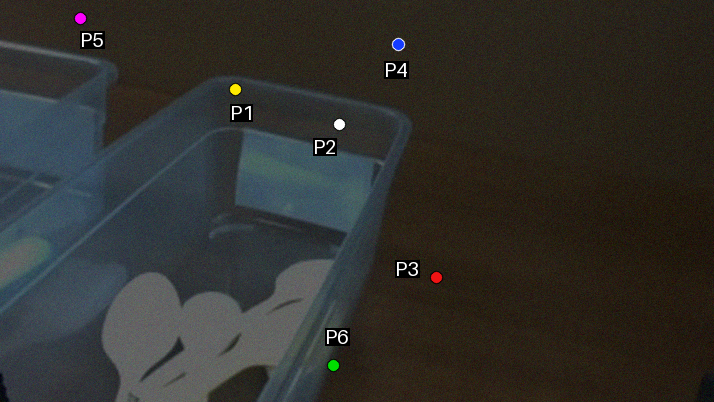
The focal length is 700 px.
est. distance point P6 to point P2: 14.4 centimetres.
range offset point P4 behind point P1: 16.4 centimetres.
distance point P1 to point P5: 29.6 centimetres.
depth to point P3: 44.4 centimetres.
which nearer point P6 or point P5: Point P6.
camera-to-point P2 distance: 42.7 centimetres.
